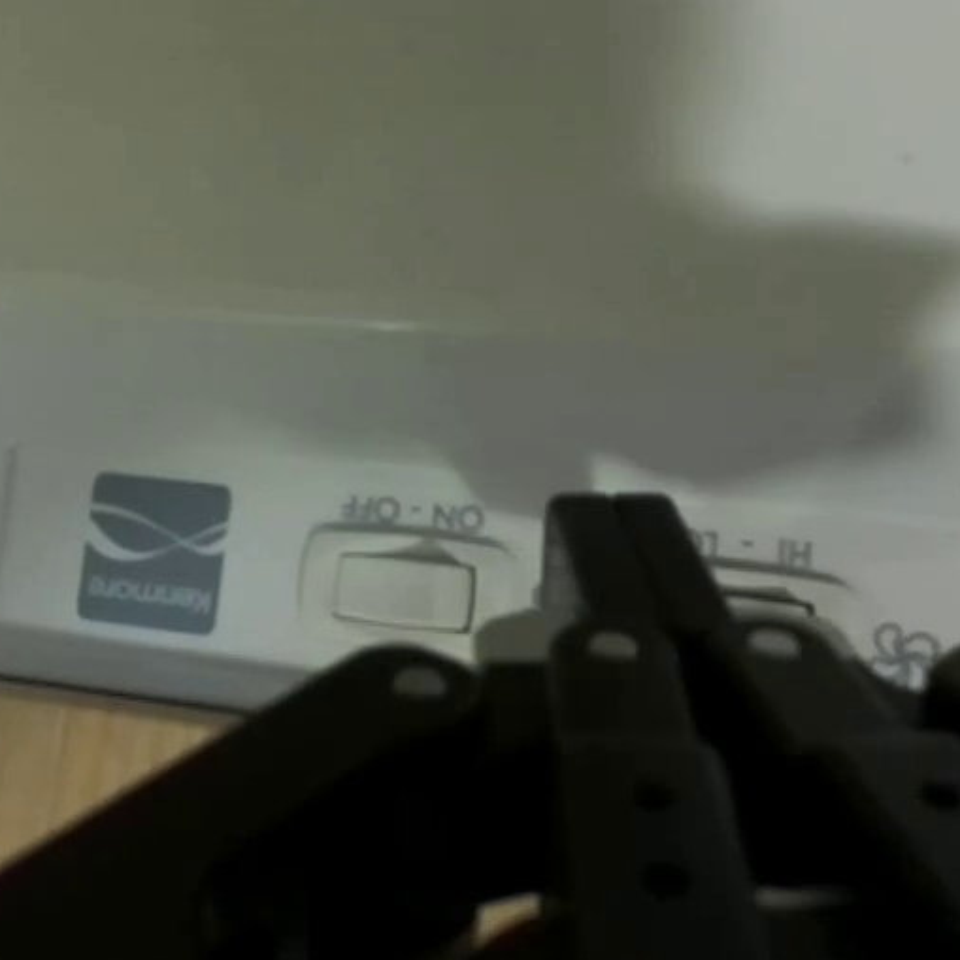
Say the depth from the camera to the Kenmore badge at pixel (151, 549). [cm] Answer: ~21.1 centimetres.
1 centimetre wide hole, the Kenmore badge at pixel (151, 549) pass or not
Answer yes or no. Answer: No.
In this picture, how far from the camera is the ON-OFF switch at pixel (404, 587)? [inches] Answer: ~7.9 inches.
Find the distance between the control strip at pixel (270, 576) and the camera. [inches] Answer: ~8.1 inches.
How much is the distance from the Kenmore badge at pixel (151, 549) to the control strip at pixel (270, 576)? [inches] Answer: ~0.8 inches.
